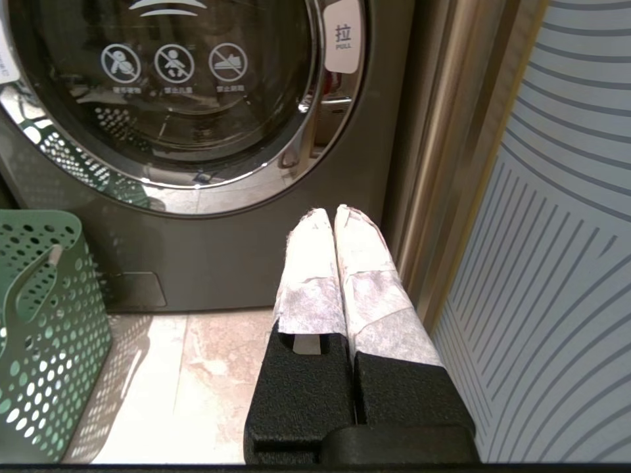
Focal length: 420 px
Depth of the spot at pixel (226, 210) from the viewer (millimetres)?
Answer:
739
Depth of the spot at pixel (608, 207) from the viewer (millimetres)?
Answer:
232
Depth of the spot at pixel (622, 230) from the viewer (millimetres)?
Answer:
228
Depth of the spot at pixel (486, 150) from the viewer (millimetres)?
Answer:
339
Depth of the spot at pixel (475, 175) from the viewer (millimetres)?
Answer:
355
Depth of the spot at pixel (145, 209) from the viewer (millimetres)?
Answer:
725
